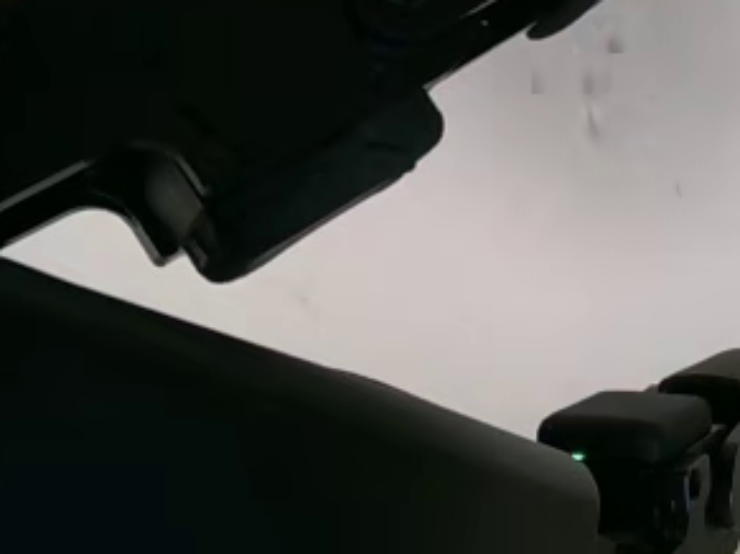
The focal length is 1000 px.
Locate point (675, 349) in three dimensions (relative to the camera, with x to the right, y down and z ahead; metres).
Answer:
(0.156, 0.037, 0.497)

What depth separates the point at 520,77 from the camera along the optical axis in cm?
33.5

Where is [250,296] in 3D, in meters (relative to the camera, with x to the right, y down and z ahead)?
(-0.051, 0.008, 0.452)

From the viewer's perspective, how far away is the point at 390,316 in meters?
0.47

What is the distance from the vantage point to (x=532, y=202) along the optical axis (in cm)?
39.3

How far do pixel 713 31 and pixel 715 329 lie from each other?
20.7 cm

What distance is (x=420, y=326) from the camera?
1.556 ft

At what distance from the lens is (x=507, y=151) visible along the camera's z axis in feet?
1.20

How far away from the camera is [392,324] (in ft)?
1.56

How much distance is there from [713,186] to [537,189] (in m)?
0.07

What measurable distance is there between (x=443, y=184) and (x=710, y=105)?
10.5 centimetres

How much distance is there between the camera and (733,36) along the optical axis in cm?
31.5

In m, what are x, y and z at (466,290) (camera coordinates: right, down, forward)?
(0.044, 0.006, 0.450)

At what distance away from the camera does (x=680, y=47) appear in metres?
0.32

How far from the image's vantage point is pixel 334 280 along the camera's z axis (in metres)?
0.44
